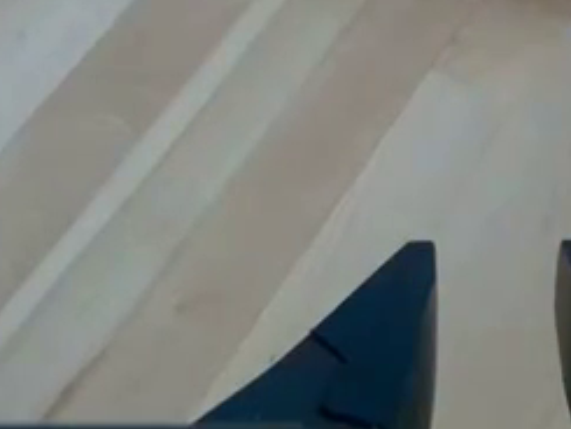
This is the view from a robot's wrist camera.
Q1. How far off is the point at 234,94 from whoever took this picture?
[a] 81 centimeters
[b] 55 centimeters
[c] 120 centimeters
[d] 37 centimeters
A1. [d] 37 centimeters

Q2. Camera distance of the point at 546,355?
[a] 34 centimeters
[b] 63 centimeters
[c] 210 centimeters
[d] 115 centimeters
A2. [a] 34 centimeters

Q3. Give me the direct distance from the point at 36,85 to the point at 551,127.
[a] 25 centimeters
[b] 15 centimeters
A3. [a] 25 centimeters

Q4. Straight-line distance, the point at 208,313 to the point at 33,87?
[a] 13 centimeters
[b] 9 centimeters
A4. [a] 13 centimeters

Q5. distance camera the point at 208,313
[a] 13 centimeters
[b] 35 centimeters
[c] 21 centimeters
A5. [b] 35 centimeters

Q6. Need depth of the point at 33,87 from the camera.
[a] 37 centimeters
[b] 94 centimeters
[c] 150 centimeters
[d] 59 centimeters
A6. [a] 37 centimeters

Q7. Now find how far the point at 234,94 is from the point at 546,355.
[a] 37 centimeters
[b] 70 centimeters
[c] 10 centimeters
[d] 19 centimeters
A7. [d] 19 centimeters

Q8. i need the depth for the point at 551,127
[a] 23 centimeters
[b] 37 centimeters
A8. [b] 37 centimeters

